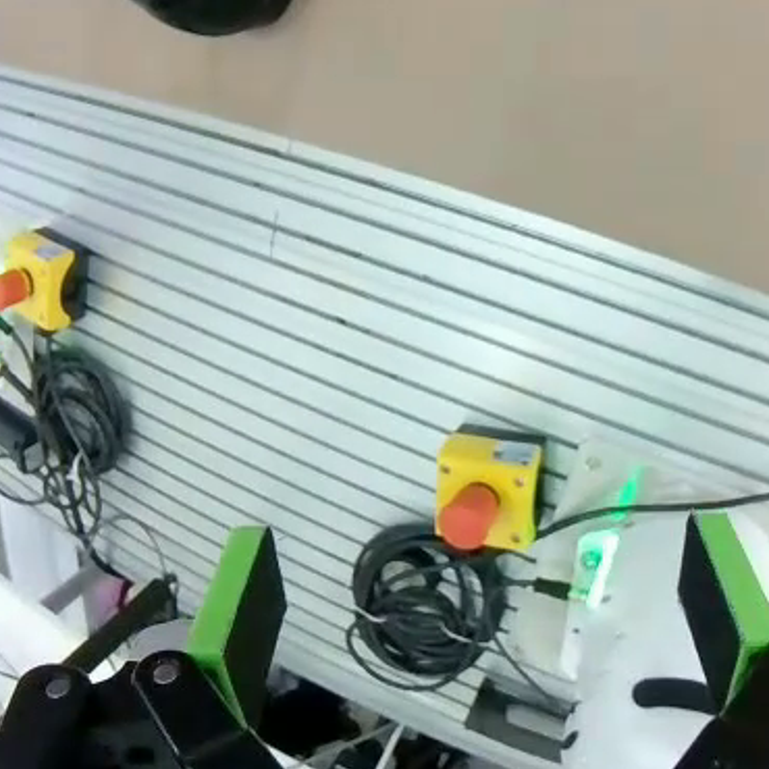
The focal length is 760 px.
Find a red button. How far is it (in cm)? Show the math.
Pixel: (466, 516)
Opposite edges: (453, 546), (483, 484)
Size in the image = sqrt((483 - 453)^2 + (546 - 484)^2) = 69 px
True size: about 5.1 cm
Depth = focal length * true size / size in the image = 760 * 5.1 / 69 = 56.2 cm
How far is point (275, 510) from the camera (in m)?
0.714
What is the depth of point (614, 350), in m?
0.546
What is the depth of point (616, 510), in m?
0.546
